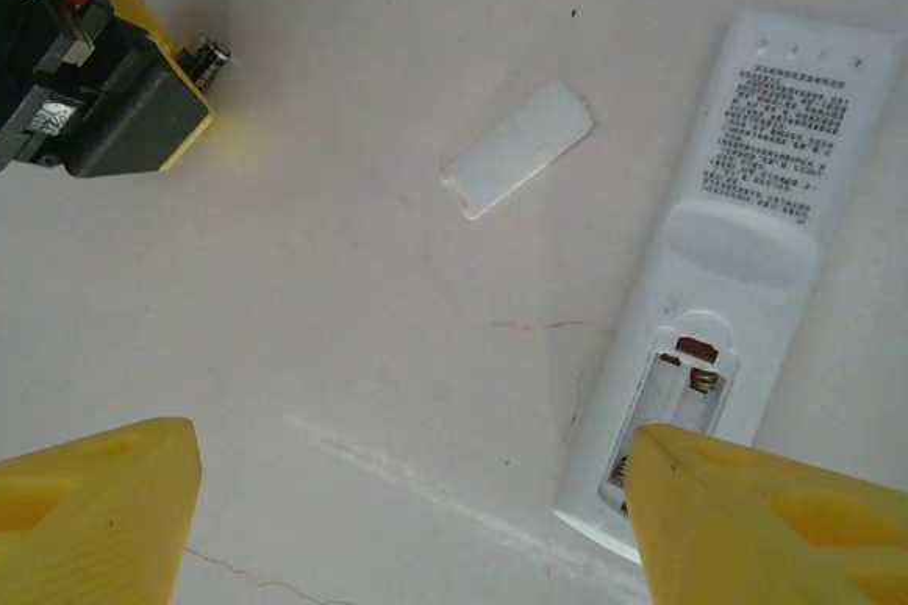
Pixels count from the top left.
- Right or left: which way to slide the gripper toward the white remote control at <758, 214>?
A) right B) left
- A)
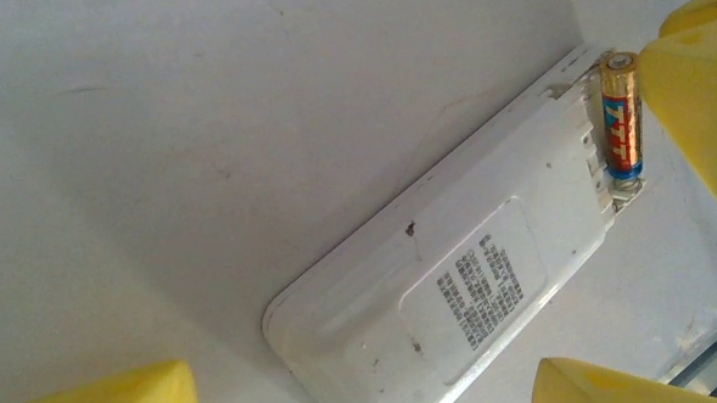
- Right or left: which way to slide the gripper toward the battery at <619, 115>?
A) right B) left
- A)
